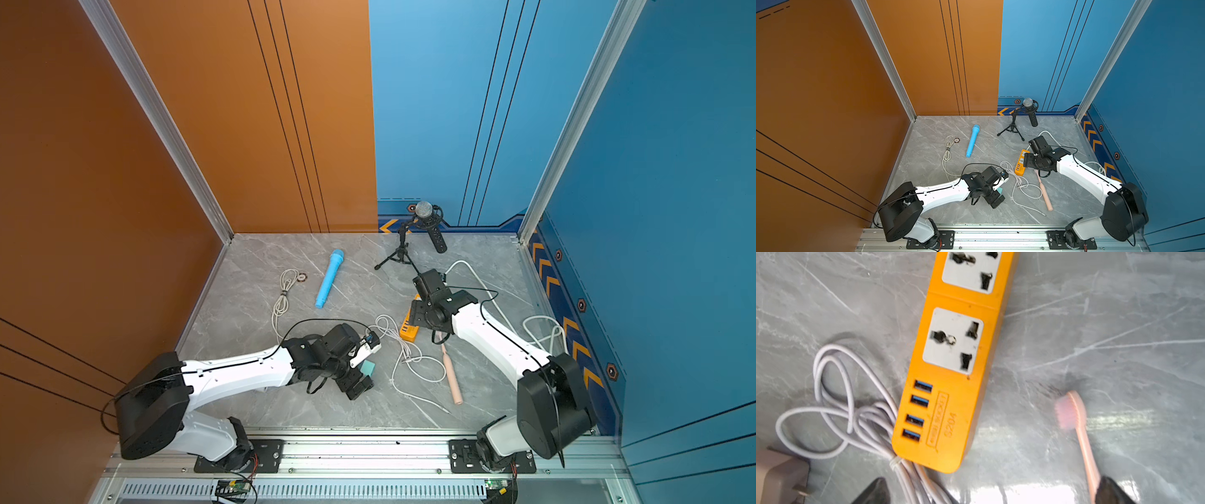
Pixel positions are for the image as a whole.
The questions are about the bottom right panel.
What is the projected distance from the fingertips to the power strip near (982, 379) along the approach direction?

about 3.1 inches

